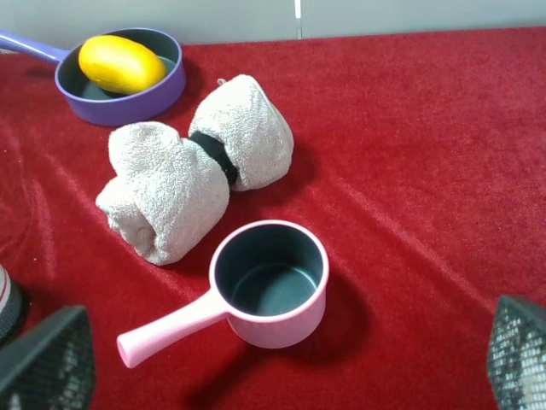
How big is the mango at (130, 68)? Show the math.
Physical size ~ 10.2 cm
Opposite edges: (79, 52), (161, 79)
Size in the image = sqrt((161 - 79)**2 + (79 - 52)**2) = 86 px
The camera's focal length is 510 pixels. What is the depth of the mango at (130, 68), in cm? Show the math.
Depth = focal length * physical size / size in the image = 510 * 10.2 / 86 = 60.5 cm
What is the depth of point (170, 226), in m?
0.411
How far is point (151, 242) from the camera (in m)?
0.437
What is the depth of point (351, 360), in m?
0.385
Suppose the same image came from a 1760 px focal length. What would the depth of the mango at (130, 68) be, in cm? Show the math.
Depth = focal length * physical size / size in the image = 1760 * 10.2 / 86 = 208.7 cm
